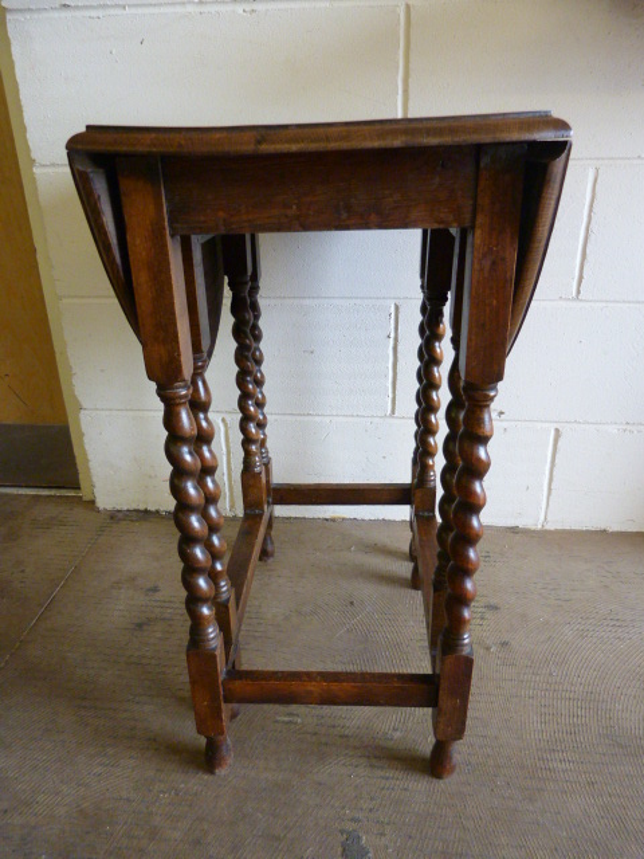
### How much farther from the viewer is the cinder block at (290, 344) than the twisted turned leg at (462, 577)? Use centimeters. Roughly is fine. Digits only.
45

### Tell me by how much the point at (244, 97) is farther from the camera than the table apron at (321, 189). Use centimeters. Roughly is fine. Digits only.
41

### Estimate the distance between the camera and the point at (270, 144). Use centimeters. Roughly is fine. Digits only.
64

